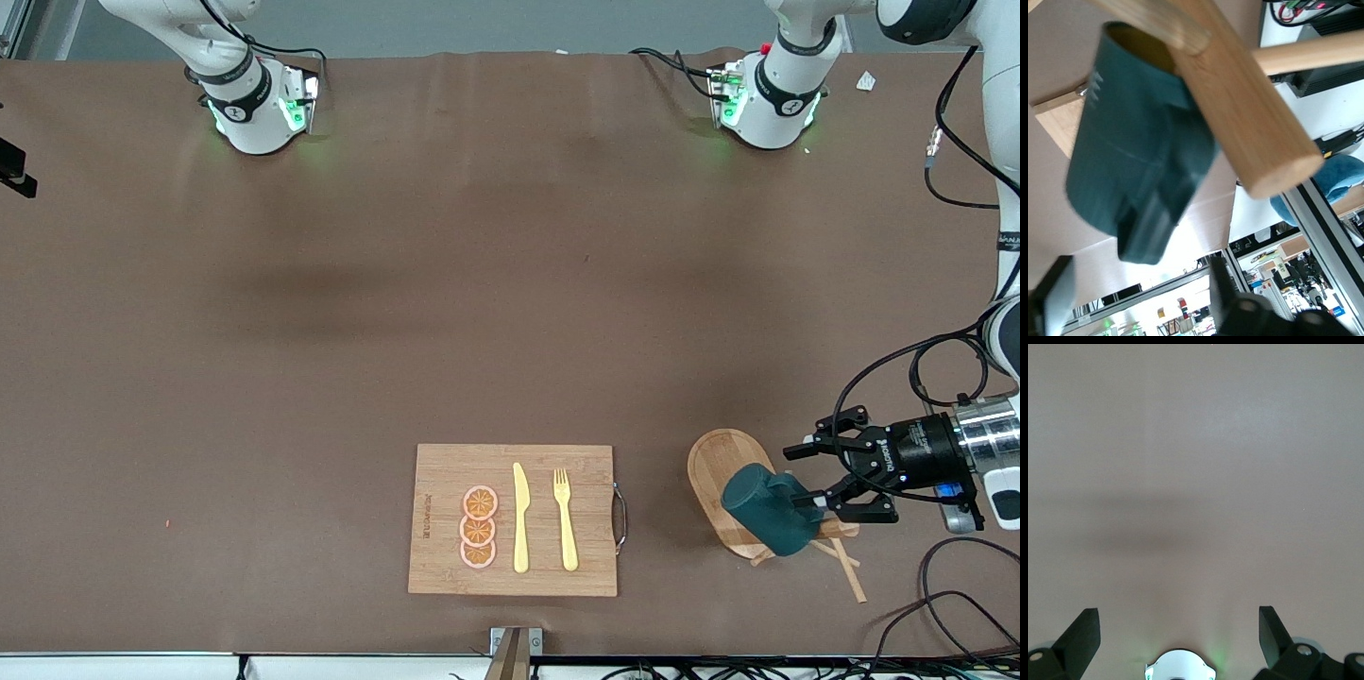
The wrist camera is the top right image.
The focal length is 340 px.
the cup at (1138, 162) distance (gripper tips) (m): 0.067
